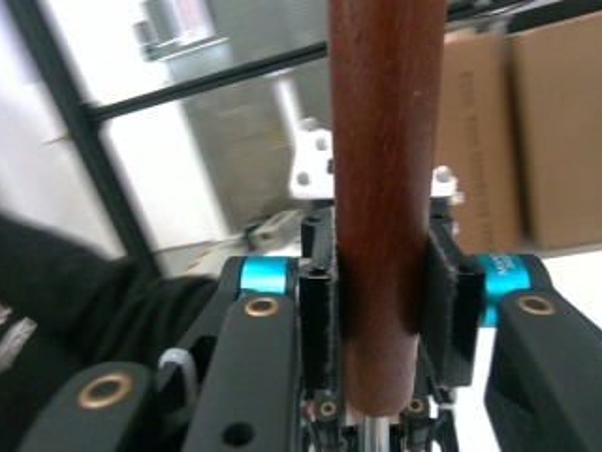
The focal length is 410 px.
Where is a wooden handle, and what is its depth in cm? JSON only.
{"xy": [384, 42], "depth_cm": 6.8}
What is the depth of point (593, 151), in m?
1.54
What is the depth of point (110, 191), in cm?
186.2
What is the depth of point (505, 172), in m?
1.59
